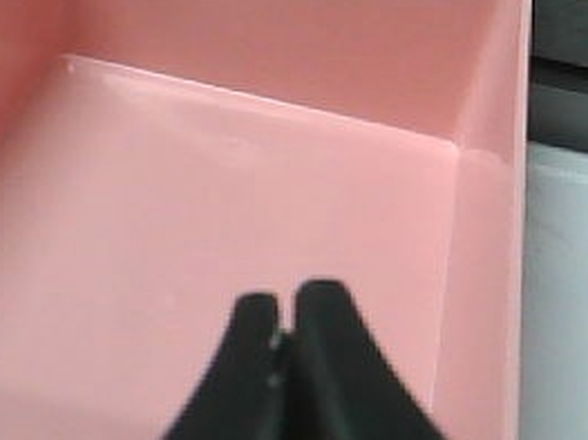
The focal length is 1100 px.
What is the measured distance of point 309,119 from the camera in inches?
22.19

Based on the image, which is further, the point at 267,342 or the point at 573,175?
the point at 573,175

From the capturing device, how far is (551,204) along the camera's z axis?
551 mm

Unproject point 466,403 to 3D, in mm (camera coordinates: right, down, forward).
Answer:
(57, 60, 380)

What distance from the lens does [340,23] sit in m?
0.53

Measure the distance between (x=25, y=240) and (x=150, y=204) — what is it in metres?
0.06

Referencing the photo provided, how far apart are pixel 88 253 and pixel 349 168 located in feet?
0.46

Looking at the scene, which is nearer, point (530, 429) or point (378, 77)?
point (530, 429)

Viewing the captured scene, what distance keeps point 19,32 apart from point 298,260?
0.557ft

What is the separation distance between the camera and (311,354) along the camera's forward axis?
3.88 inches

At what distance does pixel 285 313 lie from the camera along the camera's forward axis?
407mm

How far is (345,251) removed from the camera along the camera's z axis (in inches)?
19.54

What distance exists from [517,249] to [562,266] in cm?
15.2

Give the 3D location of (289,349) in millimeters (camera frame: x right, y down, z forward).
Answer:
(0, 11, 100)

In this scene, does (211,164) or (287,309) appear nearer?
(287,309)

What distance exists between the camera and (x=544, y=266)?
51.8 centimetres

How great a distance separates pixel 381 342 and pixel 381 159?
11.7 centimetres

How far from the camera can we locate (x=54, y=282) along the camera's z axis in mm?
457

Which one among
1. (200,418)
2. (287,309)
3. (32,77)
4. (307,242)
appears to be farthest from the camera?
(32,77)

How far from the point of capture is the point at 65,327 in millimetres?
441

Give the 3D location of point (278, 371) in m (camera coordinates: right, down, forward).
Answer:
(-0.001, 0.013, 0.096)

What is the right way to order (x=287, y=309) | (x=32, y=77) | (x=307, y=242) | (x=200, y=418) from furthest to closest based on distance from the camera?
1. (x=32, y=77)
2. (x=307, y=242)
3. (x=287, y=309)
4. (x=200, y=418)

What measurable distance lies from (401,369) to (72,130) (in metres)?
0.20
